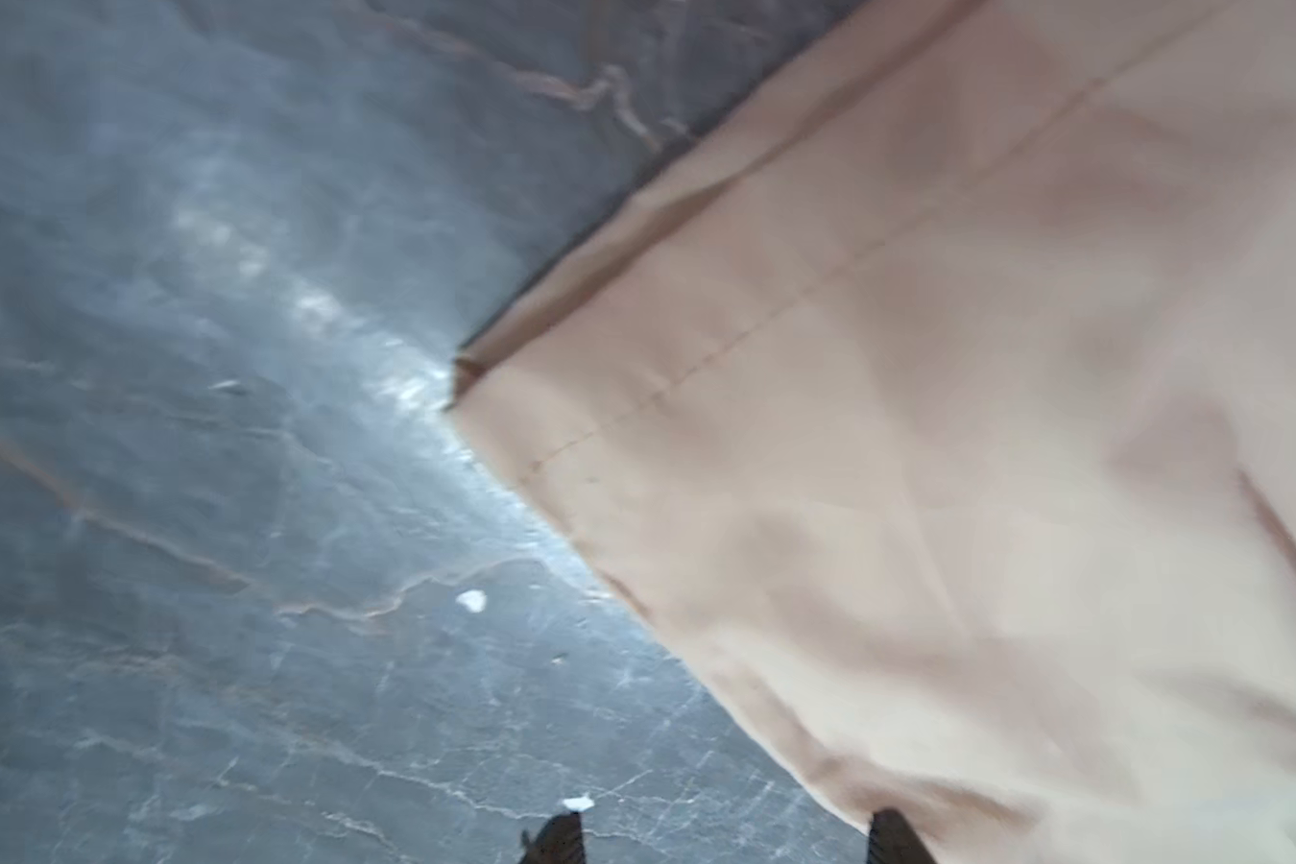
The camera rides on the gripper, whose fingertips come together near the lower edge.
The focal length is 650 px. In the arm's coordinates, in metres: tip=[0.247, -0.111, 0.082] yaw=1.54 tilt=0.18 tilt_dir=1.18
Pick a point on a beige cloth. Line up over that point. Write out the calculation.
Beige cloth: pixel (1080, 409)
Where the gripper would land: (667, 540)
Error right in the image ≈ 0.100 m
Error up in the image ≈ 0.026 m
Image right, in the arm's axes = (cos(yaw), sin(yaw)) = (cos(1.54), sin(1.54)) = (0.031, 1.000)
Image up, in the arm's axes = (-sin(yaw), cos(yaw)) = (-1.000, 0.031)
Move = error right × image right + error up × image up = 0.100 × (0.031, 1.000) + 0.026 × (-1.000, 0.031) = (-0.023, 0.101) m
Target = tip + move = (0.247, -0.111) + (-0.023, 0.101) = (0.224, -0.010) m
Distance to move = √((-0.023)² + 0.101²) = 0.104 m
Lined up before the move (within 0.02 m)? 0.104 ≥ 0.02, so no
